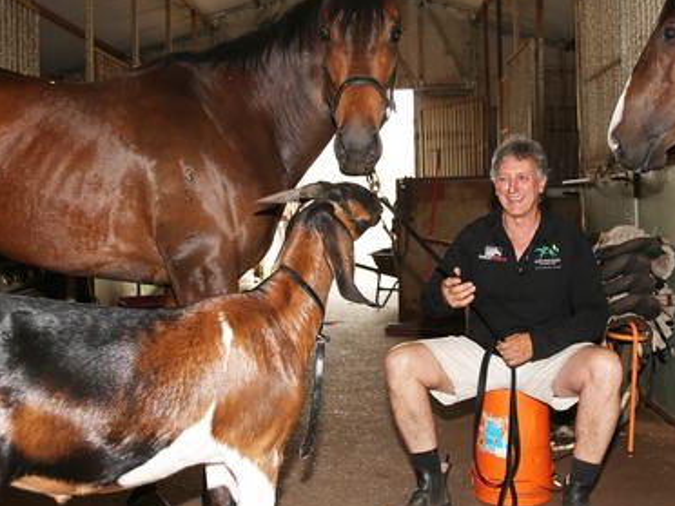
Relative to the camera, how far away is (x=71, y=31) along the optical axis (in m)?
11.1

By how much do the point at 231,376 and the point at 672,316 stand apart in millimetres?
2842

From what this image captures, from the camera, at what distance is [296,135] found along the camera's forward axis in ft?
10.1

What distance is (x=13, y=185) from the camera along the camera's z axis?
116 inches

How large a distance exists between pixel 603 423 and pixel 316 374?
125 centimetres

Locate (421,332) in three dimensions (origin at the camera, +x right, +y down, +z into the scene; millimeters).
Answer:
(840, 787, 7126)

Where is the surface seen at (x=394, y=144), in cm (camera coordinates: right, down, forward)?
(126, -238, 1560)

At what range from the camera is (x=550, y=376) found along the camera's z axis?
2.88 metres

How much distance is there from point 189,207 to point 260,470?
120 cm

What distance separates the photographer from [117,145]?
9.51 feet

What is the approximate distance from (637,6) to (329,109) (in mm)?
2590

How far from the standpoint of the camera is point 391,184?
54.0 ft

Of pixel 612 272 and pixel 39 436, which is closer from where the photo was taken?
pixel 39 436

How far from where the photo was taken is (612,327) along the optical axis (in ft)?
11.4

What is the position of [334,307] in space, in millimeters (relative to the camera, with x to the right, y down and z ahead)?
(-27, 715, 9596)

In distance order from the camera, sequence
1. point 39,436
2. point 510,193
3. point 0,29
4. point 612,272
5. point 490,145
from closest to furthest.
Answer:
point 39,436, point 510,193, point 612,272, point 0,29, point 490,145

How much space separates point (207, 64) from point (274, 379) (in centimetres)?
170

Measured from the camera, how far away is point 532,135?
26.6 feet

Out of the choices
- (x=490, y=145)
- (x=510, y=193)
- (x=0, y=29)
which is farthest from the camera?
(x=490, y=145)

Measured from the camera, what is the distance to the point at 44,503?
3.23 metres

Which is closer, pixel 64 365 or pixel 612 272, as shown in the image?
pixel 64 365

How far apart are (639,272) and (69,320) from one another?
2.74m

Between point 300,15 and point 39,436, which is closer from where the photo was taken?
point 39,436
